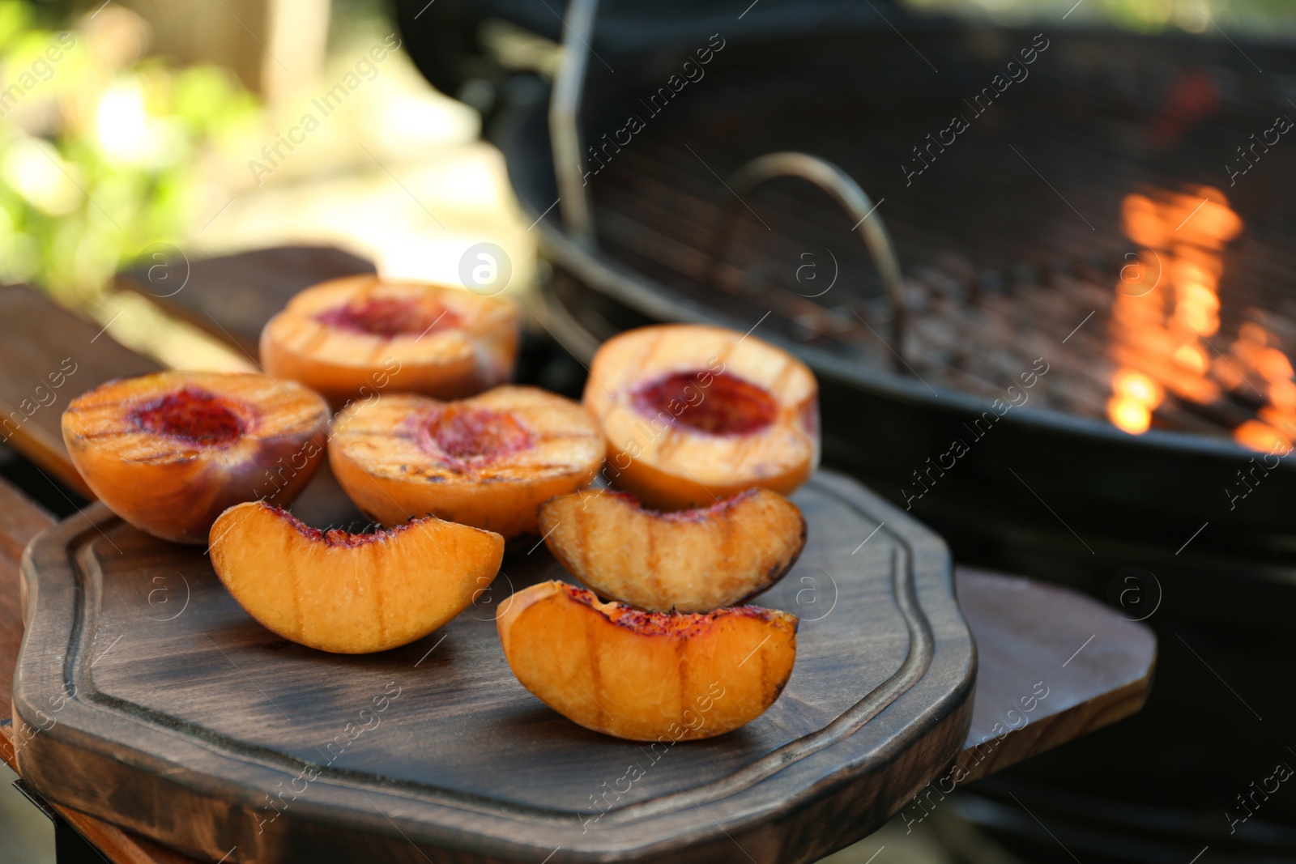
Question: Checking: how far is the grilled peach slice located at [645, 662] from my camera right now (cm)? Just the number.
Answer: 42.4

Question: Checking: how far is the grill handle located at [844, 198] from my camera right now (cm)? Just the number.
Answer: 58.9

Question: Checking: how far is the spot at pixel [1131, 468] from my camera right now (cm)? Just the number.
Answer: 55.2

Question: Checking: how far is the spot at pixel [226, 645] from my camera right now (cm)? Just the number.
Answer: 44.6

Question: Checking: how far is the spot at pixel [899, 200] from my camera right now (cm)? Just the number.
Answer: 82.6

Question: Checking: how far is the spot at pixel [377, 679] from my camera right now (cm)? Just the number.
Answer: 44.0

